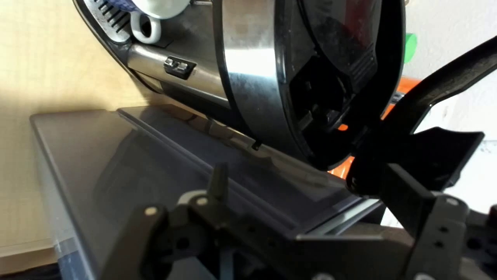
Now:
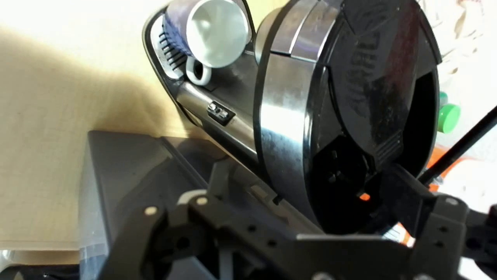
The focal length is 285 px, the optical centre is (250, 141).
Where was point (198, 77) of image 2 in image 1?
[147, 35]
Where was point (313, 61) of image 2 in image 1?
out of view
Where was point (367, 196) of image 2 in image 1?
[345, 127]
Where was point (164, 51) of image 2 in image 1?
[102, 11]
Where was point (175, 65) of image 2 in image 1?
[118, 26]
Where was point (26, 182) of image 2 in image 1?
out of view
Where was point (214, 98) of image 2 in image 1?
[169, 53]
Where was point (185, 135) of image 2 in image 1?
[144, 103]
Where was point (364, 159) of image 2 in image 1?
[340, 82]
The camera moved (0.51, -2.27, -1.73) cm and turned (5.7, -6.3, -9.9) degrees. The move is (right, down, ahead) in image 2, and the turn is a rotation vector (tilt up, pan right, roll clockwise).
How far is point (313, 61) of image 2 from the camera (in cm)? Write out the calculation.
In image 1: out of view, so can't triangulate
Estimated depth ≈ 17.2 cm
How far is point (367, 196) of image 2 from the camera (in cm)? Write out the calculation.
In image 1: (345, 127)
Lens distortion: small
Without the rotation = (345, 127) rotated by (-5.7, 6.3, 9.9) degrees = (380, 175)
Shift in y = 175 - 196 = -21 px
Pixels from centre = 175 - 141 = 34 px
Depth = (focal length · move down - pixels from centre · move ahead) / shift = (285 · (-2.27) - 34 · (-1.73)) / (-21) = (-646.95 - (-58.82)) / (-21) = -588.13 / (-21) = 28.0 cm
